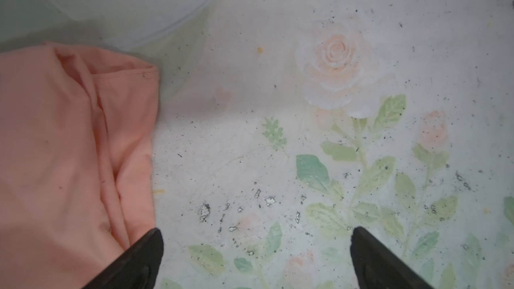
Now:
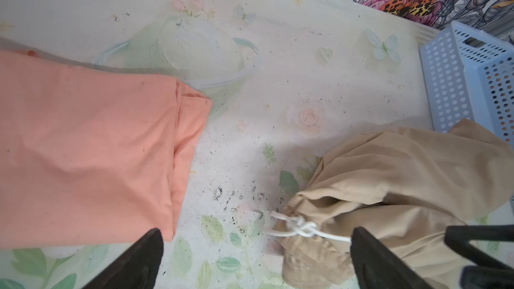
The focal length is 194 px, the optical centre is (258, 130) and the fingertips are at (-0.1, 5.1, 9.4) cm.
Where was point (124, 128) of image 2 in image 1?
[17, 161]
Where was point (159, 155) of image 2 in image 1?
[79, 196]
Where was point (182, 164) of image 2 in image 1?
[133, 190]
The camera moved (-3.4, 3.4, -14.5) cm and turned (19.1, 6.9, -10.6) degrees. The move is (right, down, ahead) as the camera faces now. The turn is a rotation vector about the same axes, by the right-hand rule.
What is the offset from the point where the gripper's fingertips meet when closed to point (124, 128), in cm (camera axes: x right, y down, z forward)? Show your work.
Match in image 1: (17, 161)
Lens distortion: small
With the camera's turn undone = (17, 161) rotated by (-19.1, -6.9, 10.6) degrees = (-88, 183)
Shift in x = -88 − 124 = -212 px
Pixels from centre = -88 − 258 = -346 px
Depth = (focal length × move right − pixels from centre × move ahead) ÷ shift = (194 × (-3.4) − (-346) × (-14.5)) ÷ (-212) = (-659.6 − 5017) ÷ (-212) = -5676.6 ÷ (-212) = 26.8 cm
Right of the camera = (x − centre x) × depth ÷ focal length = (124 − 258) × 26.8 ÷ 194 = -18.5 cm
Down from the camera = (y − centre y) × depth ÷ focal length = (128 − 130) × 26.8 ÷ 194 = -0.3 cm
From the fingertips = (right, down, depth) − fingertips = (-18.5, -0.3, 26.8) − (-0.1, 5.1, 9.4) = (-18.4, -5.4, 17.4) cm
Between the fingers? no
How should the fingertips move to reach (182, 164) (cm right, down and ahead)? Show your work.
Match in image 1: (133, 190)
Lens distortion: small
With the camera's turn undone = (133, 190) rotated by (-19.1, -6.9, 10.6) degrees = (52, 248)
Shift in x = 52 − 182 = -130 px
Pixels from centre = 52 − 258 = -206 px
Depth = (focal length × move right − pixels from centre × move ahead) ÷ shift = (194 × (-3.4) − (-206) × (-14.5)) ÷ (-130) = (-659.6 − 2987) ÷ (-130) = -3646.6 ÷ (-130) = 28.1 cm
Right of the camera ≈ -11.0 cm
Down from the camera ≈ 4.7 cm
From the fingertips = (right, down, depth) − fingertips = (-11.0, 4.7, 28.1) − (-0.1, 5.1, 9.4) = (-10.9, -0.4, 18.7) cm
Between the fingers? no
